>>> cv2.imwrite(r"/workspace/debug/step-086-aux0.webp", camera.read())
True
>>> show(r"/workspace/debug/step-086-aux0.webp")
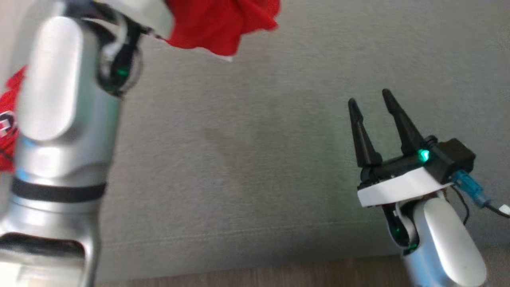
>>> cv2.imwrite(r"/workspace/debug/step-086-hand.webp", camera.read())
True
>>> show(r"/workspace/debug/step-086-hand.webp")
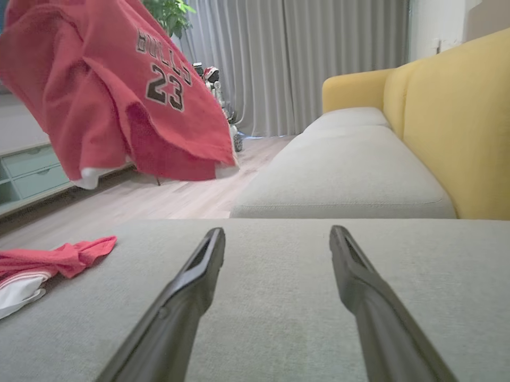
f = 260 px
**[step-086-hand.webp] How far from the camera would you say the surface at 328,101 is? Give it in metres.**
2.6

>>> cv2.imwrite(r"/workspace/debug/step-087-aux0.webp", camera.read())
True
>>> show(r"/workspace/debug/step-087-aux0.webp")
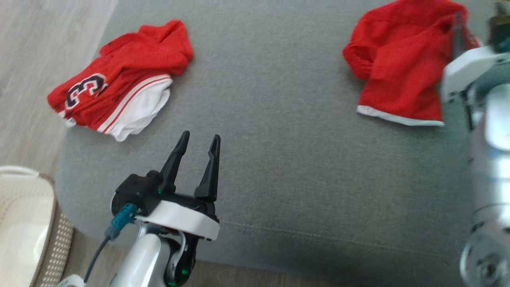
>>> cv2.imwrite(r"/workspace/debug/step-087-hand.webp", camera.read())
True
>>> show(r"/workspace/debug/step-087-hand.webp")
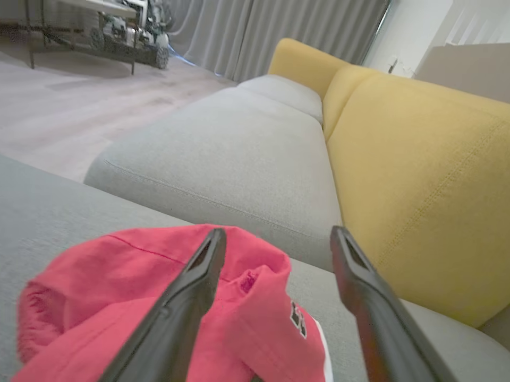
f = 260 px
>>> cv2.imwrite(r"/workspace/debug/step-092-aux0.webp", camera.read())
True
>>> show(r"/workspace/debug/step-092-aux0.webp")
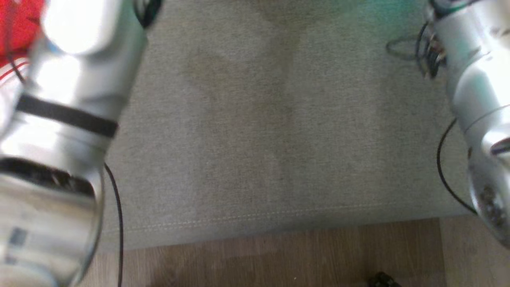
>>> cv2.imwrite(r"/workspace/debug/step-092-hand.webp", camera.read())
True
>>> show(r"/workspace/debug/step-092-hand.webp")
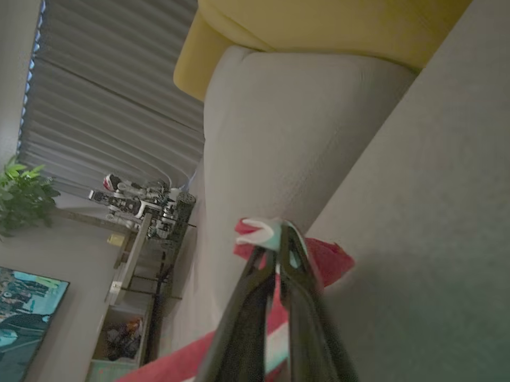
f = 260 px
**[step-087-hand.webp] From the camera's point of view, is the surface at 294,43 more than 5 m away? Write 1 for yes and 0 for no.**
0

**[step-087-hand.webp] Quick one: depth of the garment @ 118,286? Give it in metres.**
0.2

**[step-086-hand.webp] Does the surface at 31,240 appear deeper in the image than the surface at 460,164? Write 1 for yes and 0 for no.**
1

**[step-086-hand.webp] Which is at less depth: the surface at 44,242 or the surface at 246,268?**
surface at 246,268

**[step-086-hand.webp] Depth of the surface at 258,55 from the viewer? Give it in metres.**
3.5

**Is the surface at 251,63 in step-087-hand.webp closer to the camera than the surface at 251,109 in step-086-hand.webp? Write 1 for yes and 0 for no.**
1

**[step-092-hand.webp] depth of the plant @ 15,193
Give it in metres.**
2.8

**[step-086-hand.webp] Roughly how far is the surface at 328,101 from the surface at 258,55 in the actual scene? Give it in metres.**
1.4

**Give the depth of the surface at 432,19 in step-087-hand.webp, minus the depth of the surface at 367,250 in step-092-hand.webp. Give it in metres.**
1.2

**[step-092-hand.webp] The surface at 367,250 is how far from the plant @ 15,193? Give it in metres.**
3.7

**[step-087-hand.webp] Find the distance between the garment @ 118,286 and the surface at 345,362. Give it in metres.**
0.2

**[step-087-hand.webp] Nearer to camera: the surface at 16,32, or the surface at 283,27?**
surface at 16,32

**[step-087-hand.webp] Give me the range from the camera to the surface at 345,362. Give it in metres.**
0.3

